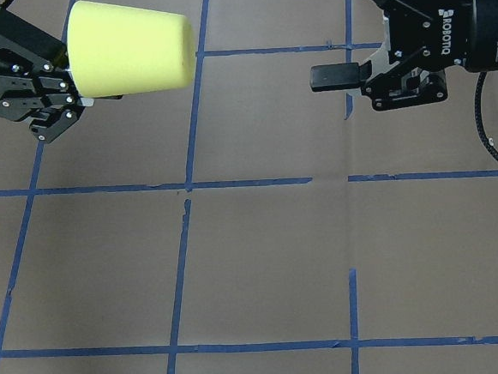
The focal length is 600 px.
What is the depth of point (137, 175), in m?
0.907
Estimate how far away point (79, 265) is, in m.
0.851
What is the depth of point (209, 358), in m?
0.788
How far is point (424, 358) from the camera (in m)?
0.773
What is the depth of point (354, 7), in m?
1.011
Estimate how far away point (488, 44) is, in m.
0.386
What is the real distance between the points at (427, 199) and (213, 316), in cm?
34.1
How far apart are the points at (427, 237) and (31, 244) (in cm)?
57.1
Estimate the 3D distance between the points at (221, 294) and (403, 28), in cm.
52.9
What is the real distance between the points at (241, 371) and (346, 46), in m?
0.531
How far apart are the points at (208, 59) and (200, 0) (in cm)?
13.5
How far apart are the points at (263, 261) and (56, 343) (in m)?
0.297
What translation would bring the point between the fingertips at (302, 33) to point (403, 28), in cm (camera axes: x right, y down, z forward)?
7.0, 0.1, -1.9
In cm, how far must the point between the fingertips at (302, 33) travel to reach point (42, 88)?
24.0
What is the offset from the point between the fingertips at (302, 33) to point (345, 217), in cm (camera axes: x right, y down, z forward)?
3.6, 15.2, 43.4
